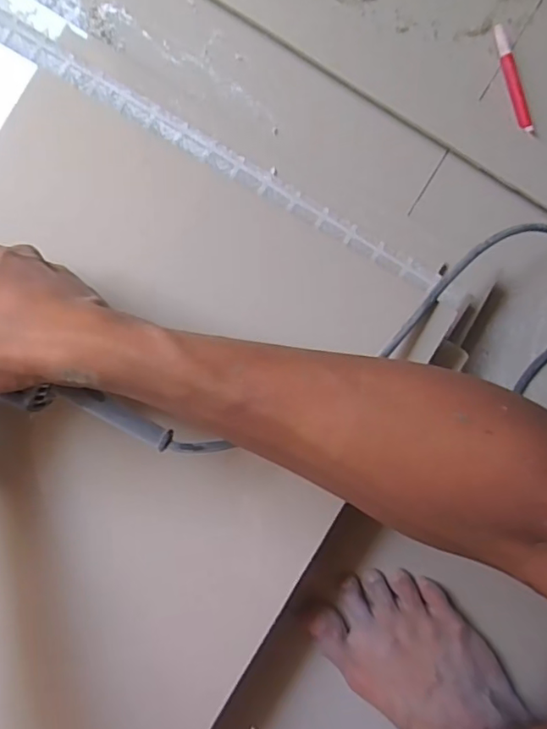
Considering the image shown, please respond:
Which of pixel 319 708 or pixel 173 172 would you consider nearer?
pixel 173 172

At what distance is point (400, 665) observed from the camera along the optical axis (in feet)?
1.431

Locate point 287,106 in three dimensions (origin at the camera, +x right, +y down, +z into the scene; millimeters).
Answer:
(11, -215, 456)

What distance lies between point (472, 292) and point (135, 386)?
29.2cm

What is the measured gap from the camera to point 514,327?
18.26 inches

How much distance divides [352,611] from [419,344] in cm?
23.2

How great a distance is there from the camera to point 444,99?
1.548ft

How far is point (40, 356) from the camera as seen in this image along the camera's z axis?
0.243 meters

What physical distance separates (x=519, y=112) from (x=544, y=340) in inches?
7.51

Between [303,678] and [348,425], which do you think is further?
[303,678]

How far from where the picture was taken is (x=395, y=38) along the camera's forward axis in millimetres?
463

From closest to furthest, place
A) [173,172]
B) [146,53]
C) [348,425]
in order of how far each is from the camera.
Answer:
[348,425]
[173,172]
[146,53]

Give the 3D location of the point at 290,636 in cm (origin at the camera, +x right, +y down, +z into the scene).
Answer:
(1.3, 23.2, 46.1)

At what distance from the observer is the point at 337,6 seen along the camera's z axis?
18.11 inches

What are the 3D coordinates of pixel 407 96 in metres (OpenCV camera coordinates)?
(0.114, -0.228, 0.471)

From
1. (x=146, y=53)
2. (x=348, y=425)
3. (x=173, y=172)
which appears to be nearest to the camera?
(x=348, y=425)

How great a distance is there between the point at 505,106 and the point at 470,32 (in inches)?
2.70

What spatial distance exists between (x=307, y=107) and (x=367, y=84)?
0.058m

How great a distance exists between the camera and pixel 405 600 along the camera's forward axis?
45.3 centimetres

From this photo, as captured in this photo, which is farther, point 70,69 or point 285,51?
point 285,51

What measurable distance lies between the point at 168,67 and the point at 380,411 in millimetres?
364

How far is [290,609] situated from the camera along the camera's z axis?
46.2 centimetres

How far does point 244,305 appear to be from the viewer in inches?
15.76
